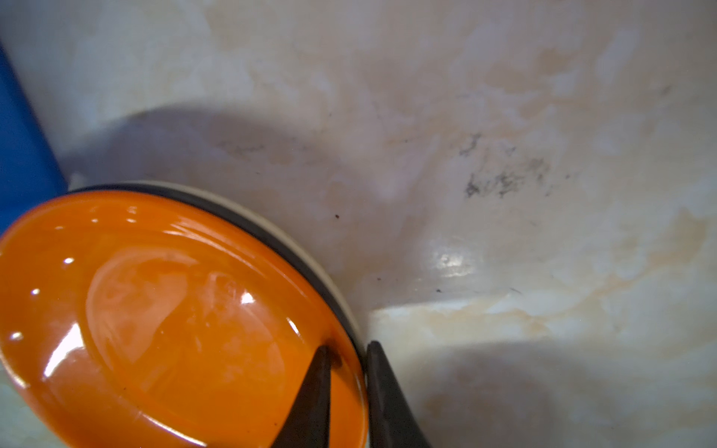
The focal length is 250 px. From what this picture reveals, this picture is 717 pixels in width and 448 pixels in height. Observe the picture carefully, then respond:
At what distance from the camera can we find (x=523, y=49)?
0.075 meters

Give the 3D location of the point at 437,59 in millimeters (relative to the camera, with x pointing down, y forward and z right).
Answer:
(-45, 79, 27)

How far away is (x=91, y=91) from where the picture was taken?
0.095 meters

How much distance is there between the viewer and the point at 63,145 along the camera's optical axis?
0.104 m

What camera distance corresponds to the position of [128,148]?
0.101m

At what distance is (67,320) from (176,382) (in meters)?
0.053

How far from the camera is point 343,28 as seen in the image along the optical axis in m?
0.079

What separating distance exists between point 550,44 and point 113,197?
141 mm

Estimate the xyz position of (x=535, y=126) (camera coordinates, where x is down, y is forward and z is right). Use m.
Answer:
(-0.026, 0.081, 0.060)

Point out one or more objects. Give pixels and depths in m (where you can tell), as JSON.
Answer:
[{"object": "black plate", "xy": [267, 236]}, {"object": "cream plate", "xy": [332, 289], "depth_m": 0.108}]

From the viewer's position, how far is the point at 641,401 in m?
0.109

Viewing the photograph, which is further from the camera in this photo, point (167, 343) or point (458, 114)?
point (167, 343)

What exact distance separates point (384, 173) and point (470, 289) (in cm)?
5.7

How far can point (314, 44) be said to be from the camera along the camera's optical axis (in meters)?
0.081

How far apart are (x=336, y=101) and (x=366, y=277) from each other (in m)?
0.065

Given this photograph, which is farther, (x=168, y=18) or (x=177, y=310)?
(x=177, y=310)

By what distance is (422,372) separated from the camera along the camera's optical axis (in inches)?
4.67
